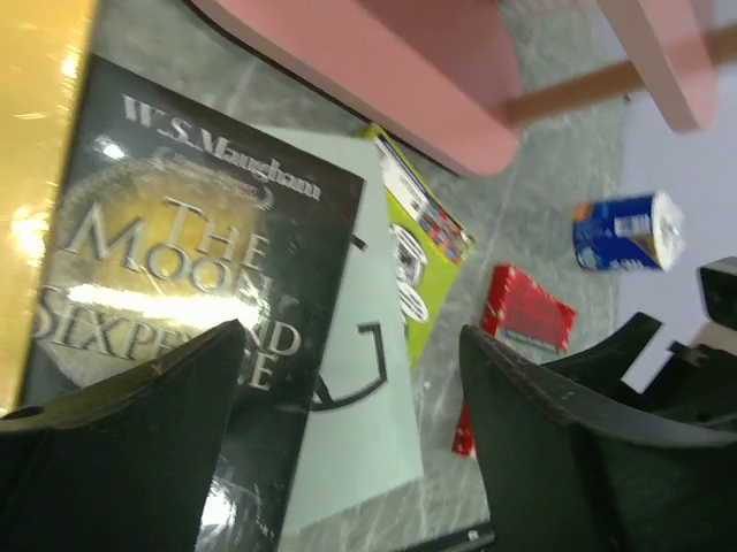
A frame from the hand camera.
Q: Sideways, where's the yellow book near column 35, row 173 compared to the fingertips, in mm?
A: 116 millimeters left.
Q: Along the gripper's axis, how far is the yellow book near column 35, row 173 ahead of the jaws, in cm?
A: Roughly 5.0 centimeters.
